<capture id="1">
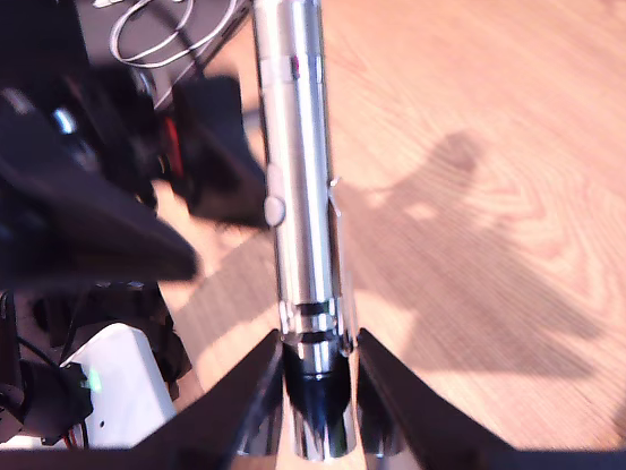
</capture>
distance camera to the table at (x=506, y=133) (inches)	15.6
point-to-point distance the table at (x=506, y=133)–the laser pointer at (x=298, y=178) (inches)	12.8
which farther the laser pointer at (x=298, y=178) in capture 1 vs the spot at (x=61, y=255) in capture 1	spot at (x=61, y=255) in capture 1
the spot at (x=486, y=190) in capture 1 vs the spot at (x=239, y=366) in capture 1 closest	spot at (x=239, y=366) in capture 1
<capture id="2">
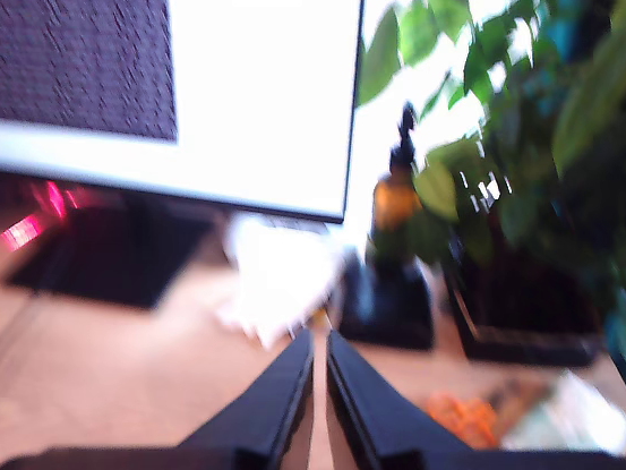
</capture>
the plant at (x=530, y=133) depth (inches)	15.5
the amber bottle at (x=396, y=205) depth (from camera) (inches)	21.0
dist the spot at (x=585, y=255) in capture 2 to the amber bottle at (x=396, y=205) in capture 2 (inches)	7.0
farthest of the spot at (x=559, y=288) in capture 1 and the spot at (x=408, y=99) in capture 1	spot at (x=408, y=99) in capture 1
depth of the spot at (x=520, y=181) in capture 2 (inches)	15.4
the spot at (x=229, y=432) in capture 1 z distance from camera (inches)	3.2
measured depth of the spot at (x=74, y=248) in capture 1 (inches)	7.0
